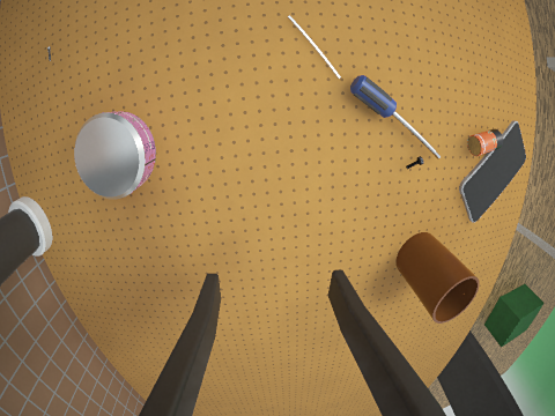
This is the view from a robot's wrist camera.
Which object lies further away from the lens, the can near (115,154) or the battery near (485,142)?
the battery
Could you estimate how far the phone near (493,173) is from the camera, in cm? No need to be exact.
25 cm
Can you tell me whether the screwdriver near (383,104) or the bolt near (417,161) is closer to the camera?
the screwdriver
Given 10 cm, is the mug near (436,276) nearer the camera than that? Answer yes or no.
no
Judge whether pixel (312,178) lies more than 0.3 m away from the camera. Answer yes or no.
no
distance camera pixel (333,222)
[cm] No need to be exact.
27 cm
